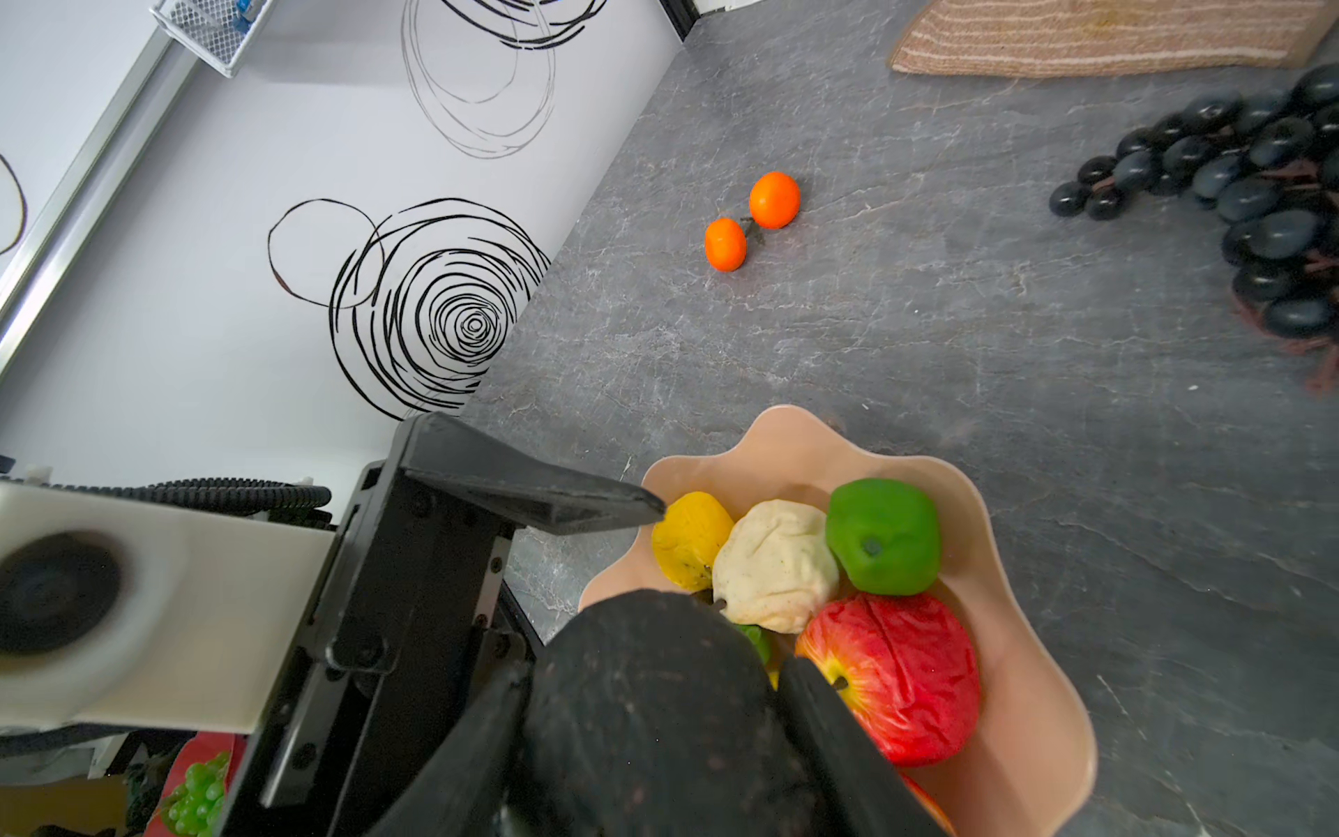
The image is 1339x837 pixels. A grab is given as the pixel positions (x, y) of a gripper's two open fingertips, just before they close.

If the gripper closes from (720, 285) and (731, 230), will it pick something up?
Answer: Yes

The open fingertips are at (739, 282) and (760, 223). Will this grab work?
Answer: No

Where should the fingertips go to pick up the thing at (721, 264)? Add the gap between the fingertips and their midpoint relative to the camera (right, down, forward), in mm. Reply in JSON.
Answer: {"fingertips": [[708, 278], [759, 233]], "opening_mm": 59, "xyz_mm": [73, -138, 437]}

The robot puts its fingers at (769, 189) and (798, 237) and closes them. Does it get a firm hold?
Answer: Yes

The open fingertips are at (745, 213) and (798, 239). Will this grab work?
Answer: Yes

